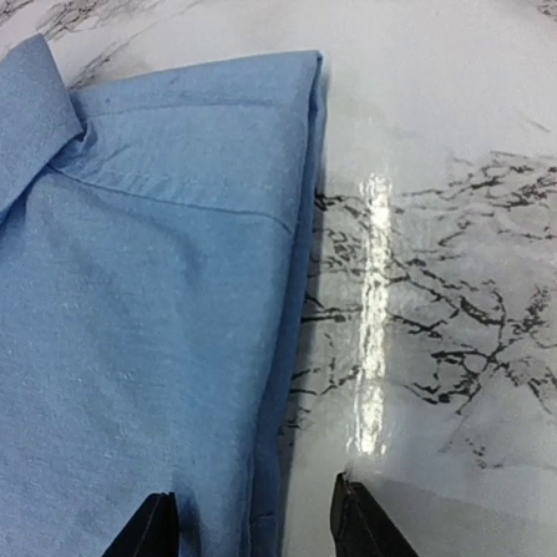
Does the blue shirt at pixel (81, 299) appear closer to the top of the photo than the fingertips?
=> Yes.
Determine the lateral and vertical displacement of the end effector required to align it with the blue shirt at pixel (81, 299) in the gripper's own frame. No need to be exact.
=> Move the gripper 4 centimetres to the left and 4 centimetres up.
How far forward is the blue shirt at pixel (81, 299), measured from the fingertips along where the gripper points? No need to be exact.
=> Approximately 3 centimetres.
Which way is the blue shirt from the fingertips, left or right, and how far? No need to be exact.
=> Maybe 4 centimetres to the left.
